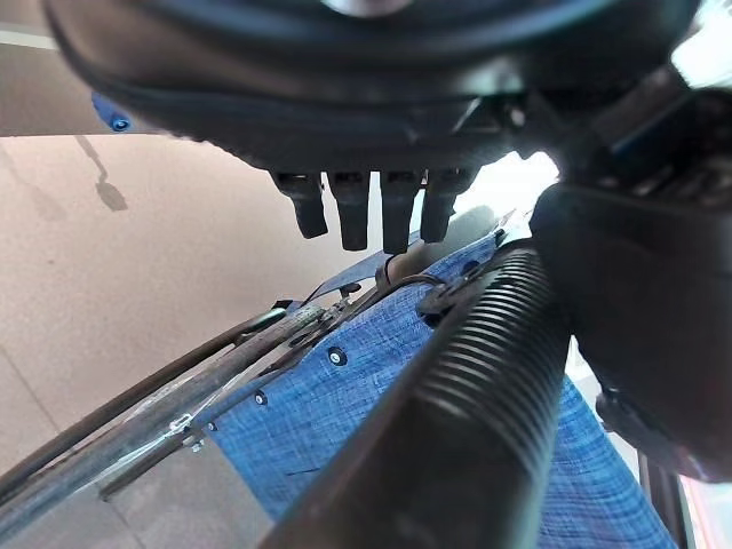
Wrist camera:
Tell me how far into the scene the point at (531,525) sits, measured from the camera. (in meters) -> 0.042 meters
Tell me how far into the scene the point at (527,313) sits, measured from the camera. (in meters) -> 0.067 meters
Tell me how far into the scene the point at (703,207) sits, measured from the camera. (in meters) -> 0.042 meters
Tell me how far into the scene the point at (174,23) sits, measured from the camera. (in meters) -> 0.042 meters
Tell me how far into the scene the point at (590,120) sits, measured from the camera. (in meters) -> 0.049 meters
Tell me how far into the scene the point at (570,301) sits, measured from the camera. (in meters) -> 0.062 meters
